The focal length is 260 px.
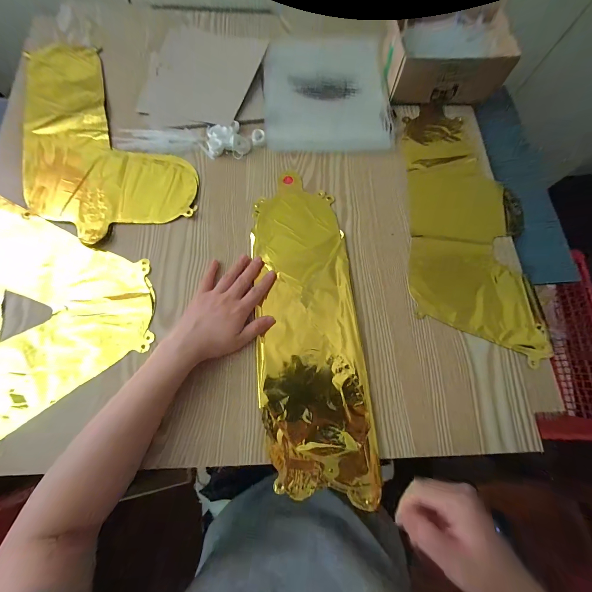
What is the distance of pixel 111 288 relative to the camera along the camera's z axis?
0.34m

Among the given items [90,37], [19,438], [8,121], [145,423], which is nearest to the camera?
[145,423]

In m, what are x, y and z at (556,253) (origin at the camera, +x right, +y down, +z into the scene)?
(0.409, -0.067, 0.402)

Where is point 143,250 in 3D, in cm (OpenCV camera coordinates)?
(-21.9, -6.6, 36.8)

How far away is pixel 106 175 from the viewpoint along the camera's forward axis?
40.2 centimetres

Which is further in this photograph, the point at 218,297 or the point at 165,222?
the point at 165,222

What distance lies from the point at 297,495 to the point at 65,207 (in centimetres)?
50.4

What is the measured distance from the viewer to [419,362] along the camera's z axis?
0.33 m

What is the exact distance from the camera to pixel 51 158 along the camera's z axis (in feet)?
1.34

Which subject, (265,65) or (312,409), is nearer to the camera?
(312,409)

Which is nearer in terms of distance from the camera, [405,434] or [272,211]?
[405,434]

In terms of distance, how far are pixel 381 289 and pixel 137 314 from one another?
331 millimetres

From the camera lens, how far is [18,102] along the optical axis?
433 mm

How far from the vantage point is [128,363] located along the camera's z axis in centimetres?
32.6

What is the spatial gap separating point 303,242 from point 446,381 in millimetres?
265

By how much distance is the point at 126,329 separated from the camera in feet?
1.09

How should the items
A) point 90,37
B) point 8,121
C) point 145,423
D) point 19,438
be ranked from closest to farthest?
point 145,423 → point 19,438 → point 8,121 → point 90,37

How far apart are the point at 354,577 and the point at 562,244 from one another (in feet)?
1.71

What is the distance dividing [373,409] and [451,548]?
128 mm

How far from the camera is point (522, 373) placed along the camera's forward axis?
0.33 meters

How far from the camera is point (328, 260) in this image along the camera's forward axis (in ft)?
1.20

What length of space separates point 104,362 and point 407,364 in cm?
38.9

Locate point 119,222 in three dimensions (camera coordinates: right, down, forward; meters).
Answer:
(-0.262, -0.110, 0.380)
